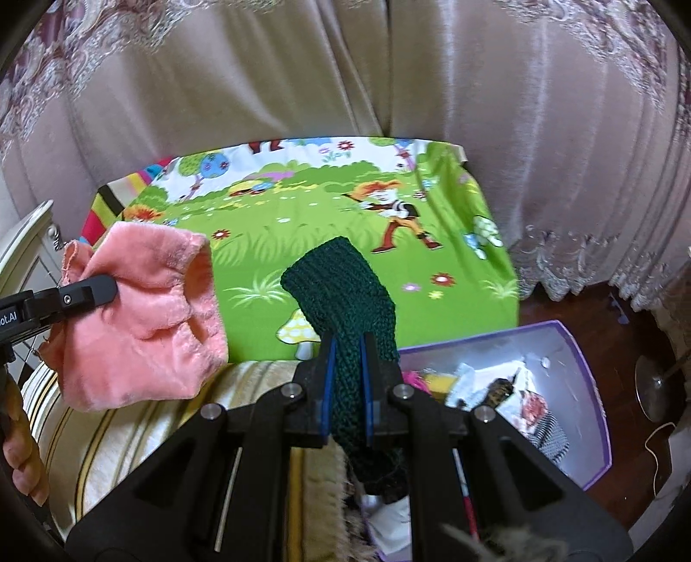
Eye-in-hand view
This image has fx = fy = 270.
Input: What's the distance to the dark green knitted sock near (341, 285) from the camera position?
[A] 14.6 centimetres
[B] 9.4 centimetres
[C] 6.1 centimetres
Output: [A]
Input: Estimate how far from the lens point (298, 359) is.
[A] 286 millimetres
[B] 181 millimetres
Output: [A]
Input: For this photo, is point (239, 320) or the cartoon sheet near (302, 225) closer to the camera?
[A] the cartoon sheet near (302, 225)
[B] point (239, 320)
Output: [B]
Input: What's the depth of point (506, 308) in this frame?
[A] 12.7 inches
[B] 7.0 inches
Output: [A]
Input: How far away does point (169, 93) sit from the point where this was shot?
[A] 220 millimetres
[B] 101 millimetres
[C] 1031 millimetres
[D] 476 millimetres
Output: [D]
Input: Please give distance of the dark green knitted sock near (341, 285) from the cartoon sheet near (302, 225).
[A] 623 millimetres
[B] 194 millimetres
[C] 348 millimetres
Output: [C]
